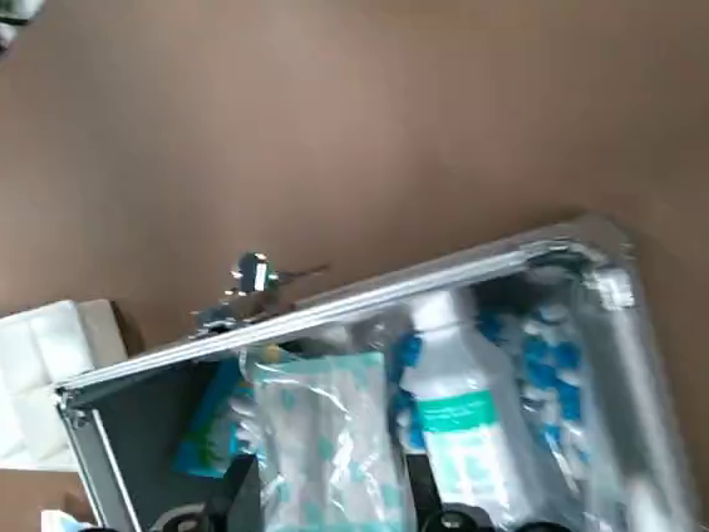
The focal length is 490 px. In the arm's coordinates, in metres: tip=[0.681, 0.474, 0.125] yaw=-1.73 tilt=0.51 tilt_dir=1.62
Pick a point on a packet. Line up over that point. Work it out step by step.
Packet: pixel (321, 463)
Spot straight below the gripper: (412, 400)
Offset right in the image: about -0.041 m
Offset up in the image: about -0.036 m
Image right, in the arm's axes = (cos(yaw), sin(yaw)) = (cos(-1.73), sin(-1.73)) = (-0.159, -0.987)
Image up, in the arm's axes = (-sin(yaw), cos(yaw)) = (0.987, -0.159)
Move = offset right * image right + offset up * image up = -0.041 * (-0.159, -0.987) + (-0.036) * (0.987, -0.159) = (-0.029, 0.046) m
New position = tip + move = (0.681, 0.474) + (-0.029, 0.046) = (0.652, 0.520) m
Distance to move = sqrt((-0.029)^2 + 0.046^2) = 0.054 m
Already lined up (within 0.02 m)? 0.054 >= 0.02, so no
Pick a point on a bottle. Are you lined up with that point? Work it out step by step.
Bottle: pixel (456, 420)
Spot straight below the gripper: (412, 400)
Offset right in the image: about 0.021 m
Offset up in the image: about -0.003 m
Image right, in the arm's axes = (cos(yaw), sin(yaw)) = (cos(-1.73), sin(-1.73)) = (-0.159, -0.987)
Image up, in the arm's axes = (-sin(yaw), cos(yaw)) = (0.987, -0.159)
Move = offset right * image right + offset up * image up = 0.021 * (-0.159, -0.987) + (-0.003) * (0.987, -0.159) = (-0.006, -0.020) m
New position = tip + move = (0.681, 0.474) + (-0.006, -0.020) = (0.675, 0.454) m
Distance to move = sqrt((-0.006)^2 + (-0.020)^2) = 0.021 m
Lined up (within 0.02 m)? 0.021 >= 0.02, so no
